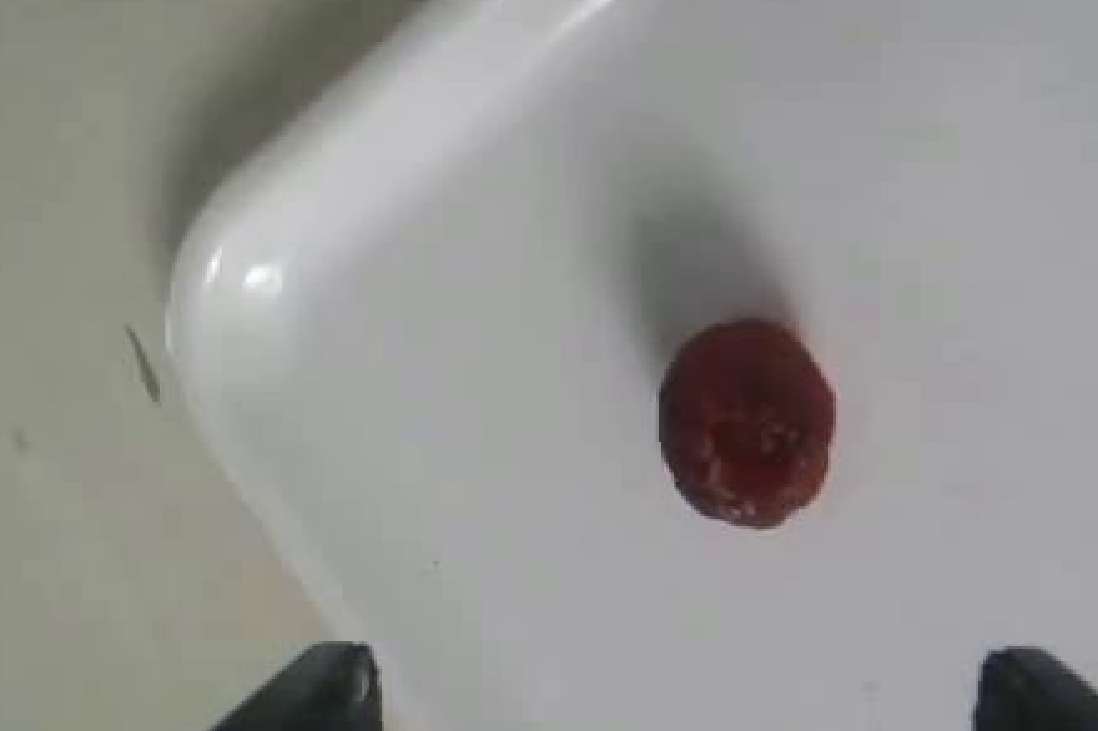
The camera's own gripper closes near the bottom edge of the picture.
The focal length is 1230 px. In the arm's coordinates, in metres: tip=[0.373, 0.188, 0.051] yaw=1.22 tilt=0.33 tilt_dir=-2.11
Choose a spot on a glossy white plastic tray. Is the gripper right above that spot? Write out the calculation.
Glossy white plastic tray: pixel (1089, 140)
Where the gripper would land: (786, 531)
Gap right in the picture ≈ 0.032 m
Gap up in the picture ≈ 0.051 m
Picture right, in the arm's axes = (cos(yaw), sin(yaw)) = (cos(1.22), sin(1.22)) = (0.344, 0.939)
Picture up, in the arm's axes = (-sin(yaw), cos(yaw)) = (-0.939, 0.344)
Move = gap right × picture right + gap up × picture up = 0.032 × (0.344, 0.939) + 0.051 × (-0.939, 0.344) = (-0.037, 0.048) m
Goal = tip + move = (0.373, 0.188) + (-0.037, 0.048) = (0.336, 0.236) m
Distance to move = √((-0.037)² + 0.048²) = 0.061 m
Lined up (within 0.02 m)? 0.061 ≥ 0.02, so no
